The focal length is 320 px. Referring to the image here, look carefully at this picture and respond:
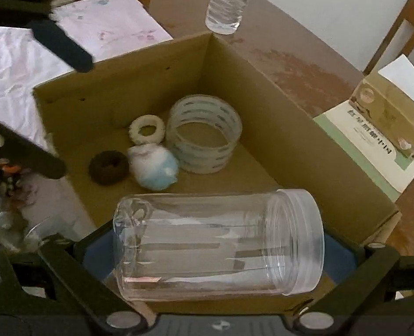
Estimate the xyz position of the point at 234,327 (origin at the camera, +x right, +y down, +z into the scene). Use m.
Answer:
(0.005, 0.029, 0.055)

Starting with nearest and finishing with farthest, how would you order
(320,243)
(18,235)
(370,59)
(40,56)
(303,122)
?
(320,243) → (18,235) → (303,122) → (40,56) → (370,59)

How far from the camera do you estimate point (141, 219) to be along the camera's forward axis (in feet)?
0.41

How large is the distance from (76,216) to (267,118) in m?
0.23

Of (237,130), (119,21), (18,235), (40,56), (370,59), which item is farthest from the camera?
(370,59)

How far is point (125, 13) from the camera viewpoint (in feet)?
1.69

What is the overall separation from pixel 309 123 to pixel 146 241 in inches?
9.10

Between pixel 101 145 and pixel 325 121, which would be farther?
pixel 325 121

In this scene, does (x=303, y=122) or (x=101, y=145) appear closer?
(x=303, y=122)

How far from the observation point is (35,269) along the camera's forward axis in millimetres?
77

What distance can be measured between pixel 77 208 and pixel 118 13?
0.37 m

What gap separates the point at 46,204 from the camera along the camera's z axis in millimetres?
311

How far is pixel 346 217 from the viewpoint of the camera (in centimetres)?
31.4

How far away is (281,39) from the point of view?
1.892 feet

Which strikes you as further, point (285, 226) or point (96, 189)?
point (96, 189)

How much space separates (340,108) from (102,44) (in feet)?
1.24

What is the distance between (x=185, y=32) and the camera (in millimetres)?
528

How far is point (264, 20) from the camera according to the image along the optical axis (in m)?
0.60

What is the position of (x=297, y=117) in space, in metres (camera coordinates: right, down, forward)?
(0.089, -0.050, 0.314)

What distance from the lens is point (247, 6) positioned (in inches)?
24.71

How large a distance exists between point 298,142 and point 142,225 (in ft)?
0.79

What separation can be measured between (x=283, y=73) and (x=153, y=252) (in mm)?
461

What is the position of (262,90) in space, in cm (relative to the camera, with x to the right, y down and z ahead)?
(5.9, -8.1, 33.4)
